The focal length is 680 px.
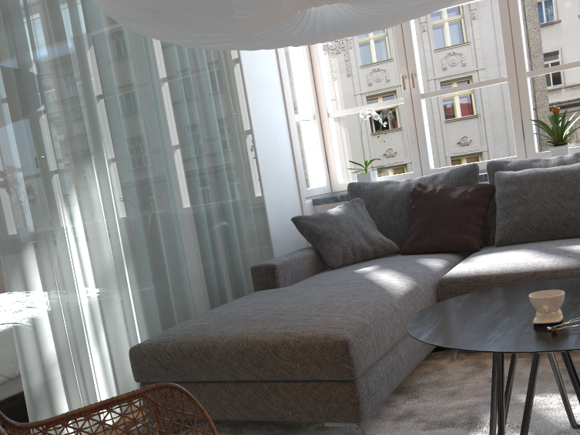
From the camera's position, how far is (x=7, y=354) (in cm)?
243

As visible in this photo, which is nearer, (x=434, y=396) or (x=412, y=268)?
(x=434, y=396)

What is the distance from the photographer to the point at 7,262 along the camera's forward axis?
2491 mm

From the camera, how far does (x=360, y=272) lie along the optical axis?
11.1ft

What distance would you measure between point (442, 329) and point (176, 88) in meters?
2.15

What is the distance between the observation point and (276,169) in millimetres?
4282

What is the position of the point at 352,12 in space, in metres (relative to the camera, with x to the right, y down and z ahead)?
(0.21, -0.70, 2.38)

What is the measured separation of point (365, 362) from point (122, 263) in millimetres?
1243

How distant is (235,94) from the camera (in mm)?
3974

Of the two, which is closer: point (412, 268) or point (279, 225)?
point (412, 268)

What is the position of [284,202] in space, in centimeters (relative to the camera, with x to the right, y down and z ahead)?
(-3, -10, 433)

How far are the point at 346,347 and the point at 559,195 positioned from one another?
1776mm

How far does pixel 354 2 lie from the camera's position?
2.17 m

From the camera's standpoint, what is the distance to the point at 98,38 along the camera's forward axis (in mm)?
3057

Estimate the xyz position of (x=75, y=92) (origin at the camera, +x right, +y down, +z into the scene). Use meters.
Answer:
(-0.88, -0.51, 2.90)

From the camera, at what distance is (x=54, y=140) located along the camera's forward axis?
9.06ft

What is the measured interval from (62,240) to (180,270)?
0.73 metres

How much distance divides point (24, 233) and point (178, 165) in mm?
1012

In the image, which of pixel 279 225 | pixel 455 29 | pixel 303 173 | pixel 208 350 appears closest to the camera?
pixel 208 350

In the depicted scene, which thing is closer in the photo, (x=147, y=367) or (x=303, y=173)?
(x=147, y=367)

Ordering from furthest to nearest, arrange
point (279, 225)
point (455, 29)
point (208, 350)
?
point (455, 29)
point (279, 225)
point (208, 350)

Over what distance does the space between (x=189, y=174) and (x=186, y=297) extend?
0.63 m

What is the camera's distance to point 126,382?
9.58 ft
